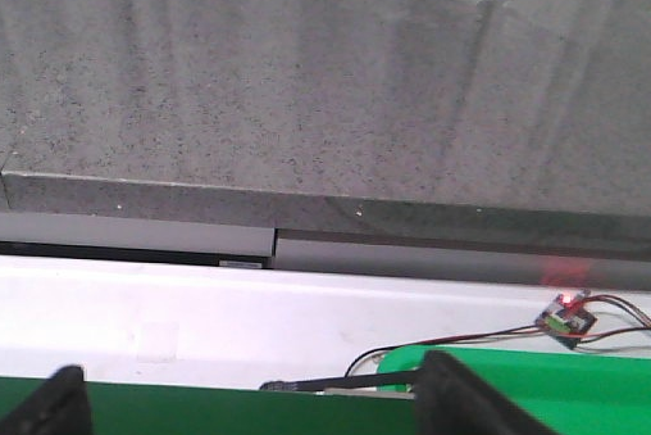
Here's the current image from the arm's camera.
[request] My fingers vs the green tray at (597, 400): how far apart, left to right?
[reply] Right: 25.5 cm.
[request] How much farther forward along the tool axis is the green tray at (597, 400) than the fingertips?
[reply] 30.3 cm.
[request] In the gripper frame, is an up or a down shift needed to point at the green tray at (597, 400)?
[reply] Down.
